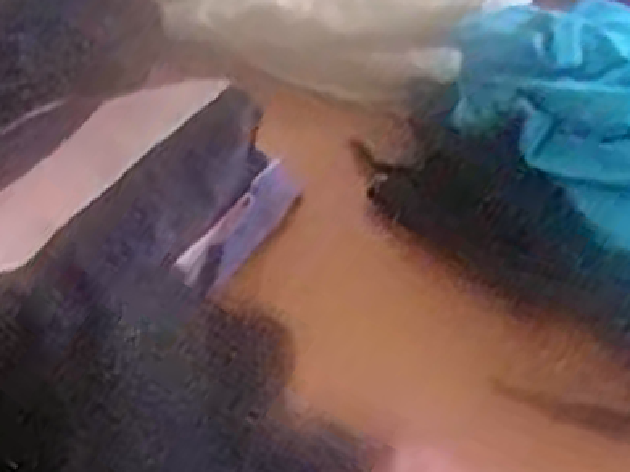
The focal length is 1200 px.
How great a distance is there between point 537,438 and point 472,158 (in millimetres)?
197

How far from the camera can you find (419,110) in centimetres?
84.5

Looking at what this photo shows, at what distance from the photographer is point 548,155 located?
76.7cm

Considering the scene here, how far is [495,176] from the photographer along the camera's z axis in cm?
78.2

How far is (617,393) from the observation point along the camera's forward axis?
0.694 metres

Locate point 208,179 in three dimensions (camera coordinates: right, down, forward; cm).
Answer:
(-6.3, -3.3, 70.7)

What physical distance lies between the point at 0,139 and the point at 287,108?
0.211m

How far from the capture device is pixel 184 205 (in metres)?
0.702

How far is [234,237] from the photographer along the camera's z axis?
753 millimetres

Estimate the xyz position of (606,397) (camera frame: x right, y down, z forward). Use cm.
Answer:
(16.1, 9.1, 69.5)

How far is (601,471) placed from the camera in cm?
66.0

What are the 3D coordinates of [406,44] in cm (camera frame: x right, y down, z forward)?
(6.2, -13.5, 87.5)

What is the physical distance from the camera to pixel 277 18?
0.945 metres

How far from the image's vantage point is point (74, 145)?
28.99 inches
